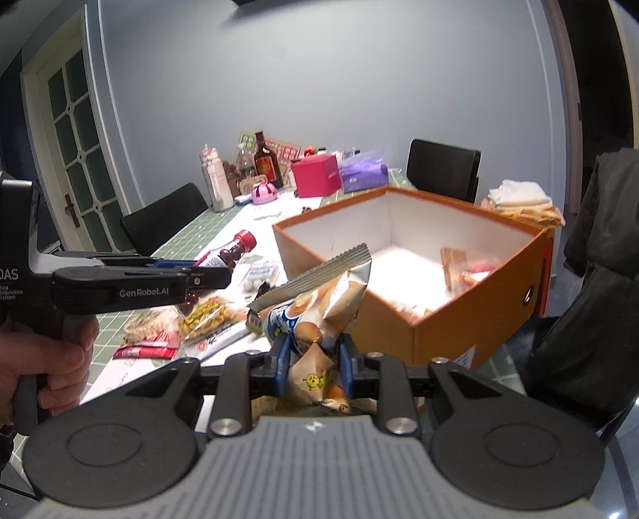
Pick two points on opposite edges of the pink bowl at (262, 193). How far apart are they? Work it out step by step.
Physical span ≈ 8.9 cm
Edge pixels: (251, 195), (276, 190)
Apparent span = √((276 - 251)² + (195 - 190)²) = 25 px
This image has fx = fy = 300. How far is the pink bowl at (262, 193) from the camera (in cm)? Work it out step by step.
Depth = focal length · physical span / apparent span = 300 · 8.9 / 25 = 106.8 cm
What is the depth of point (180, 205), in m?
1.08
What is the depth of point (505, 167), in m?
1.07
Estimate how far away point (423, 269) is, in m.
0.45
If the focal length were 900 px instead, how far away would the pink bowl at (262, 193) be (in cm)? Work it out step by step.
Depth = focal length · physical span / apparent span = 900 · 8.9 / 25 = 320.4 cm
